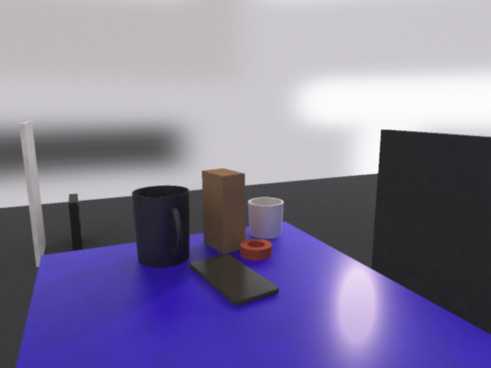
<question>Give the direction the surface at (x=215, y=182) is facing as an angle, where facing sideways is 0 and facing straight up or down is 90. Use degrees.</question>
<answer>About 0°.</answer>
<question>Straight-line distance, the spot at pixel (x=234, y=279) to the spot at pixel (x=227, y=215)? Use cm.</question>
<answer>About 14 centimetres.</answer>
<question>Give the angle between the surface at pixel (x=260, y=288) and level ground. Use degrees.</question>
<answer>About 0°.</answer>
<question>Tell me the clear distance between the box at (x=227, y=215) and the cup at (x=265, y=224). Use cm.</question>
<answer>About 5 centimetres.</answer>
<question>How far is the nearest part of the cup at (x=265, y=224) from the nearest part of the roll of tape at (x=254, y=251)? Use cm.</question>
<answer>About 5 centimetres.</answer>
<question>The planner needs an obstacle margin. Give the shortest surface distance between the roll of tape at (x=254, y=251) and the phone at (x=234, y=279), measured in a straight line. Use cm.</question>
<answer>About 2 centimetres.</answer>
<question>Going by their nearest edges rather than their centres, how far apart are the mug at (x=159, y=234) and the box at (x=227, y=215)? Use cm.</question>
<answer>About 5 centimetres.</answer>
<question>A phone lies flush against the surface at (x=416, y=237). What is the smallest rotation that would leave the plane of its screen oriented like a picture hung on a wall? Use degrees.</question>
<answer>About 0°.</answer>
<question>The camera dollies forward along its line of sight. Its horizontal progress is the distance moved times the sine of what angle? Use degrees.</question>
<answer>About 78°.</answer>
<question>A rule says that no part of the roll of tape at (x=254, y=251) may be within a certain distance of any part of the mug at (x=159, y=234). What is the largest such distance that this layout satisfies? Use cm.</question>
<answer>About 9 centimetres.</answer>
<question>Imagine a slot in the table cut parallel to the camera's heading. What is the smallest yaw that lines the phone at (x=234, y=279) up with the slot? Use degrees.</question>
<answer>About 32°.</answer>
